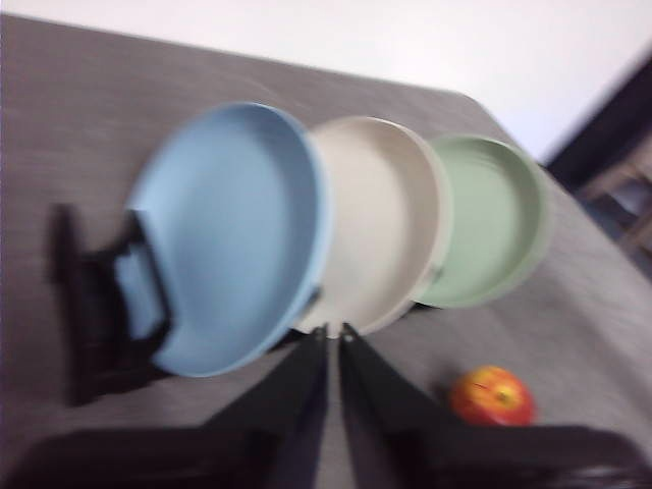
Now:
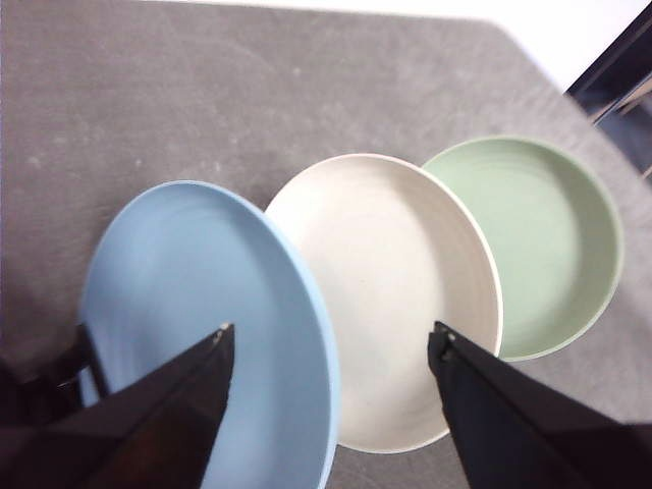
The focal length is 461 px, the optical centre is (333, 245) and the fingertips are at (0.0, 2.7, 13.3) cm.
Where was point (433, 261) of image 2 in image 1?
[404, 202]
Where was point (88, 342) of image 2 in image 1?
[139, 228]
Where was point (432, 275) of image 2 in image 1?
[401, 212]
